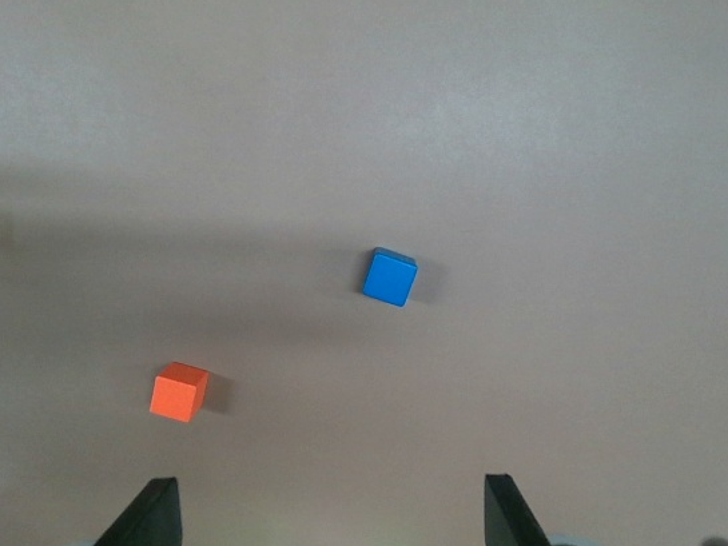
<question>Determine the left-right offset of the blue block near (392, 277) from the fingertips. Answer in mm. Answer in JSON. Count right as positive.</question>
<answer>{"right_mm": 43}</answer>
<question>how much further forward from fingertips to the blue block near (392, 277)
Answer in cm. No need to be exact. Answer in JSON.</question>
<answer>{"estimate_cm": 41}</answer>
